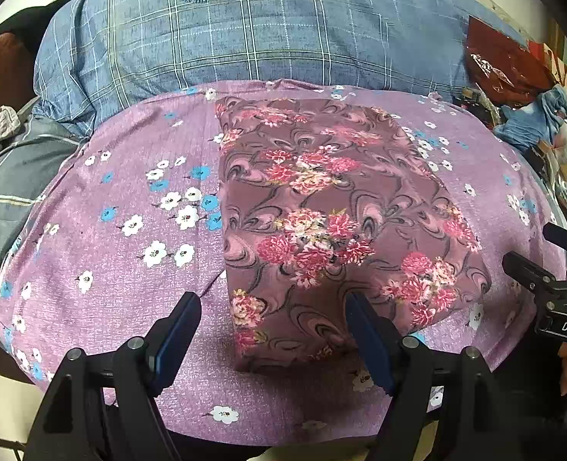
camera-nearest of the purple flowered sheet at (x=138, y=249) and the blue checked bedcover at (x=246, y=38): purple flowered sheet
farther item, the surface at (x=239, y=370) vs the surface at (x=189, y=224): surface at (x=189, y=224)
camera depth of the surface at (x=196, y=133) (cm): 31.1
